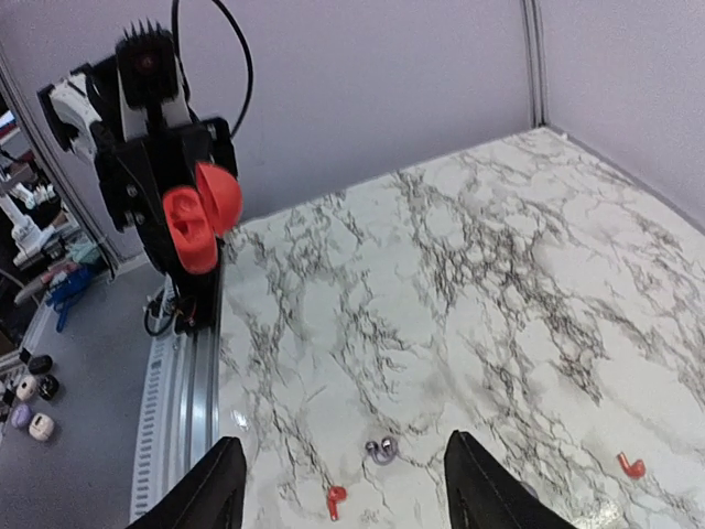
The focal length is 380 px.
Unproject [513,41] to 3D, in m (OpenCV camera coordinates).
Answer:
(0.362, -0.469, 0.659)

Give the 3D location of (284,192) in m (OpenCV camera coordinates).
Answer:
(-0.120, -0.143, 0.762)

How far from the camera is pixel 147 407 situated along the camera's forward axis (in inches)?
17.18

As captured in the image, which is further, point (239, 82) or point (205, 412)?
point (239, 82)

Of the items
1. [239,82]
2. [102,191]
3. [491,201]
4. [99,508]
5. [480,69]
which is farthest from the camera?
[480,69]

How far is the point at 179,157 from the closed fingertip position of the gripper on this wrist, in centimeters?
22.3

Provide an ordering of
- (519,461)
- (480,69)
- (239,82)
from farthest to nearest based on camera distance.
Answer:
(480,69) > (239,82) > (519,461)

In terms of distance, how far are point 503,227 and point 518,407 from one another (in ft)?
0.909

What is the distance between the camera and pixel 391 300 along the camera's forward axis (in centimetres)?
47.2

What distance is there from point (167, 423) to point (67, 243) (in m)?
0.995

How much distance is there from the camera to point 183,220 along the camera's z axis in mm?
179

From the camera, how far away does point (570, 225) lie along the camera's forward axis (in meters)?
0.476

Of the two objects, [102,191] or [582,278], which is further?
[582,278]

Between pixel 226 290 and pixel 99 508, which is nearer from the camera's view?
pixel 99 508

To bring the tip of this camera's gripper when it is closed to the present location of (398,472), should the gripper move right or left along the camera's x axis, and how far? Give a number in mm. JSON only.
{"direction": "right", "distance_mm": 48}

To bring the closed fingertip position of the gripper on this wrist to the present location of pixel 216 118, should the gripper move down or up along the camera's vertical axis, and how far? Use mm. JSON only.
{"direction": "up", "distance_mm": 159}

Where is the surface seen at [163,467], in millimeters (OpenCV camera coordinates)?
(-208, 237, 361)

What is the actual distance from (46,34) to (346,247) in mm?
685

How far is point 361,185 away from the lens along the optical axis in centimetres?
70.8

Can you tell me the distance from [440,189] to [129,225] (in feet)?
1.664

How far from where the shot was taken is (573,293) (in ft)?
1.287

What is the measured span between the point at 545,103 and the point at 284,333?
29.11 inches

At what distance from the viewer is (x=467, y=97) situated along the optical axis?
720 mm

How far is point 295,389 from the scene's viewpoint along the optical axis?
16.00 inches

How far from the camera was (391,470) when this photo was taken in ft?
1.017

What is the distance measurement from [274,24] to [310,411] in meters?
0.606

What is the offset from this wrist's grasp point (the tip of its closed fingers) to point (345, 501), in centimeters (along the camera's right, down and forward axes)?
(0.1, 16.4, 20.3)
